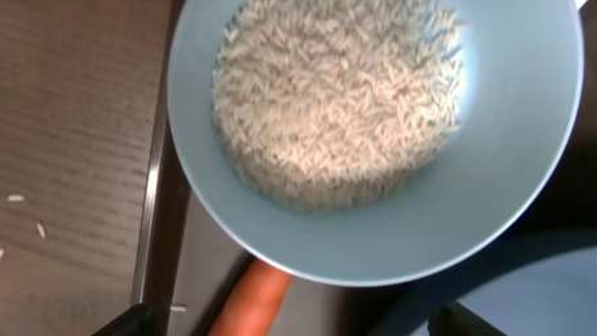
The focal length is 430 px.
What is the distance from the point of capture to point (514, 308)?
0.200 metres

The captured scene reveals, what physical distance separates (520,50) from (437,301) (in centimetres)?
8.7

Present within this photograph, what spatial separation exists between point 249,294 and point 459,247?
8.3 centimetres

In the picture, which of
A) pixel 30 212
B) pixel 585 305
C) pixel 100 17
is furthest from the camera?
pixel 585 305

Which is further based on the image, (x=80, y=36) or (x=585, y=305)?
(x=585, y=305)

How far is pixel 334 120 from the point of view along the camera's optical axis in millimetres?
150

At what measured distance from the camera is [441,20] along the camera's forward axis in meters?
0.143

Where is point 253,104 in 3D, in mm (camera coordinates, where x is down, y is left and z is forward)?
(-21, 15, 144)

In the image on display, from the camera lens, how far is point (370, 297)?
19.9 centimetres

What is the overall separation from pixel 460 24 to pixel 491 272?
8.4cm

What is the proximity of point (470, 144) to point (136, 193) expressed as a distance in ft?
0.430

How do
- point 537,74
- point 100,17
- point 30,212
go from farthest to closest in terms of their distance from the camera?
point 30,212 → point 100,17 → point 537,74

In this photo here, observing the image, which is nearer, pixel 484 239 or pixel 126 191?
pixel 484 239

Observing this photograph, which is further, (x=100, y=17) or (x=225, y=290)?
(x=225, y=290)

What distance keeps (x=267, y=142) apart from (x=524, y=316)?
15.3 cm

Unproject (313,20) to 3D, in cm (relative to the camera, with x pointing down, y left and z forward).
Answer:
(-4.8, -0.5, 13.9)

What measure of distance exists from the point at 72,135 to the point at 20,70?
29mm

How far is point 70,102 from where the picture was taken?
160 millimetres

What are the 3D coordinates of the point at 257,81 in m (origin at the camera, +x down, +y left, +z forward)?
(-0.029, 0.014, 0.141)

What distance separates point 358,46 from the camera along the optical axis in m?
0.144

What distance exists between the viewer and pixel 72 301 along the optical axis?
188 millimetres

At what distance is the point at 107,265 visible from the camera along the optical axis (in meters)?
0.183

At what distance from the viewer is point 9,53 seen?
152 millimetres
